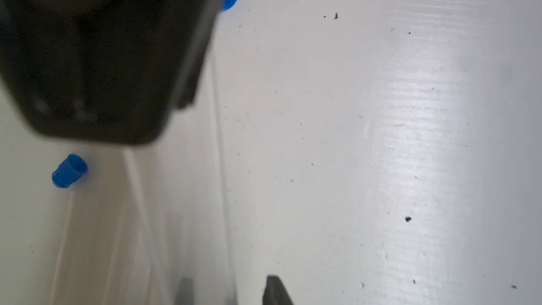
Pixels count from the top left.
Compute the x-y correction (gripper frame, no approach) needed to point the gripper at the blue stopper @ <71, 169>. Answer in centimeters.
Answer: Left by 11 cm, then down by 3 cm
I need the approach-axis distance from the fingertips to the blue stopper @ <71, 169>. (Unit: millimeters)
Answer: 105 mm
